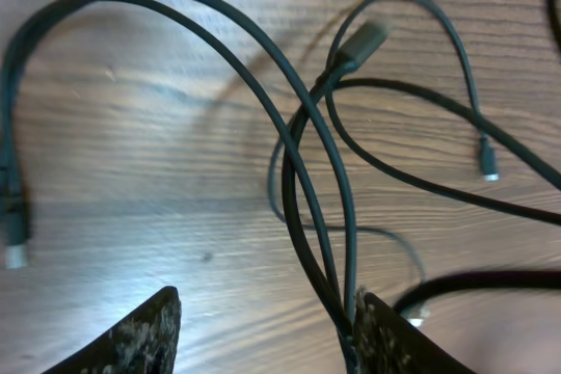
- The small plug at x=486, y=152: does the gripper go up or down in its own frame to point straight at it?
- Down
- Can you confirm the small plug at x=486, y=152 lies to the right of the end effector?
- Yes
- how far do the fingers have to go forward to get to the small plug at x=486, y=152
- ~21.2 cm
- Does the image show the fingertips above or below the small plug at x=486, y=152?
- Below
